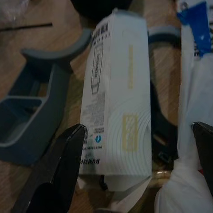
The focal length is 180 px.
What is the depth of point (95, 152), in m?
0.11
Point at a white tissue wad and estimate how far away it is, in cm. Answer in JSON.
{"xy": [209, 91], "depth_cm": 11.1}
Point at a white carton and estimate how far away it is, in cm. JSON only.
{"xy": [116, 98], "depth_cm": 12.2}
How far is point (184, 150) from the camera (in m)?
0.11
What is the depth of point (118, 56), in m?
0.14
